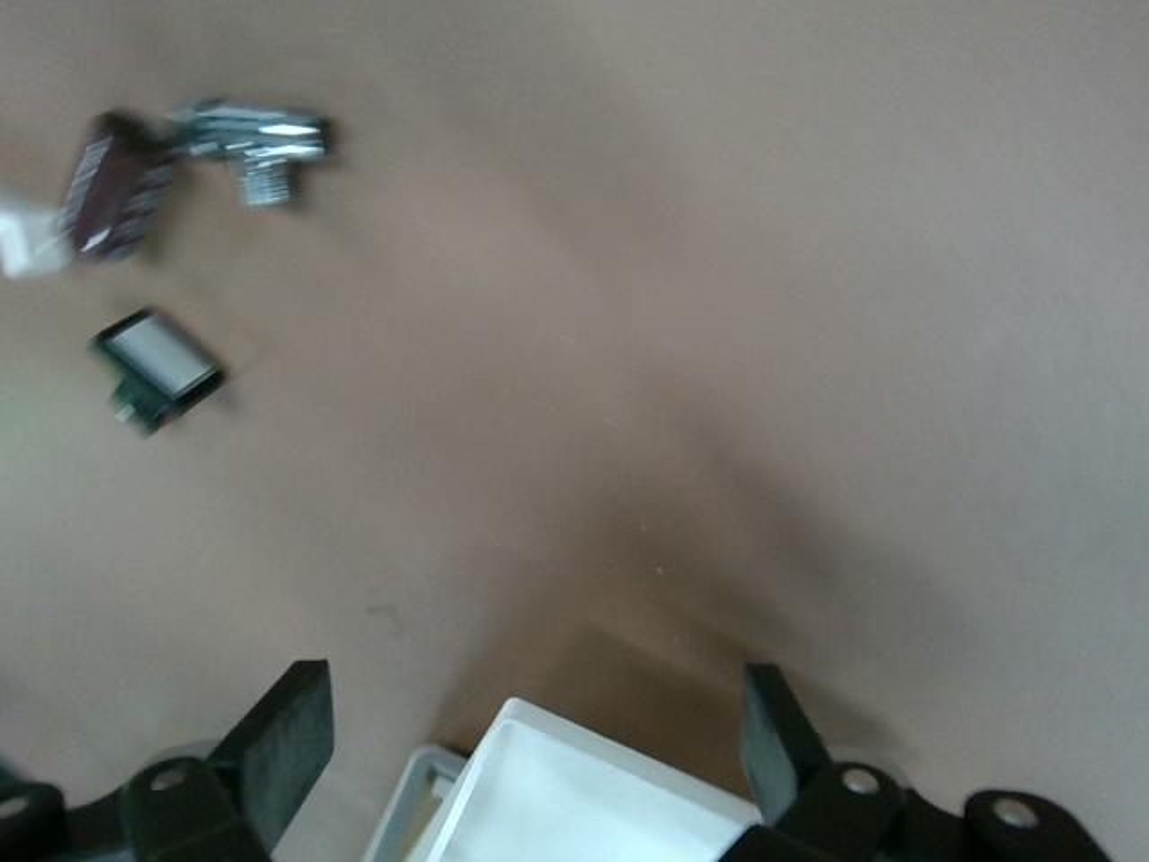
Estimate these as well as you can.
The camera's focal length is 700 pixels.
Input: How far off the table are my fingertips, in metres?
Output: ~0.168 meters
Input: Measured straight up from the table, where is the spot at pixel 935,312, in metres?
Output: ~0.000 meters
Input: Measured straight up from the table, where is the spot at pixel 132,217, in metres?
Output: ~0.018 meters
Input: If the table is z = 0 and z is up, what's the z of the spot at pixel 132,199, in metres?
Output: ~0.021 meters
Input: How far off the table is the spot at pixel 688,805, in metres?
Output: ~0.096 meters
